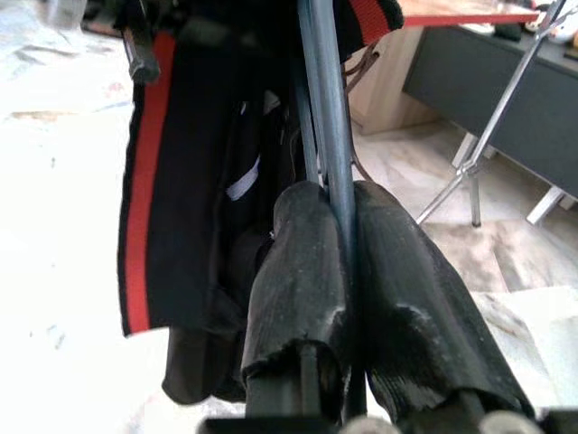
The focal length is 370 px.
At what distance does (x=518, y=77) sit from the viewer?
915 millimetres

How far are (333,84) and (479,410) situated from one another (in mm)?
65

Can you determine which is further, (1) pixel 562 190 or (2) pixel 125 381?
(1) pixel 562 190

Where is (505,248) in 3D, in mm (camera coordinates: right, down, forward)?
(778, 121, 1292)

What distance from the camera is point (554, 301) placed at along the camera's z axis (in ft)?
3.724

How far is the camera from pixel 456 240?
1.289 m

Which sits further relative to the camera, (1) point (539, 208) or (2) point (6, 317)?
(1) point (539, 208)

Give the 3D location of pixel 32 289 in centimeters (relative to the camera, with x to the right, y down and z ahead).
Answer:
(-66.8, 19.5, 93.3)

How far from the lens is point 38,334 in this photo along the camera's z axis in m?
0.854

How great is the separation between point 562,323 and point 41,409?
4.507ft

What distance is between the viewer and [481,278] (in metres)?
1.168

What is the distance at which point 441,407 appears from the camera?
60 mm

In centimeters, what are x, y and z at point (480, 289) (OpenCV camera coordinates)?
(60.4, 23.7, 113.2)

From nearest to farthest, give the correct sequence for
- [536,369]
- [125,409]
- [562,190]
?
[125,409], [536,369], [562,190]

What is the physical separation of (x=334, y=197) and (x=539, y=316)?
1.293 metres

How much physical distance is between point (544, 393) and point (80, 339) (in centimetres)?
115.1

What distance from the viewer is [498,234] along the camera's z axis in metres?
1.348

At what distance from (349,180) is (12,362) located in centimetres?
102.3

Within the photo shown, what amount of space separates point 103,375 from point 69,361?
8.8 centimetres

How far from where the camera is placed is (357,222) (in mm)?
73

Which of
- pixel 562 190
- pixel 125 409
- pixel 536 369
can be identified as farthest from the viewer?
pixel 562 190

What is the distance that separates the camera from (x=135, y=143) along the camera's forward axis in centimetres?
20.0

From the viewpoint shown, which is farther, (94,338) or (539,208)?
(539,208)
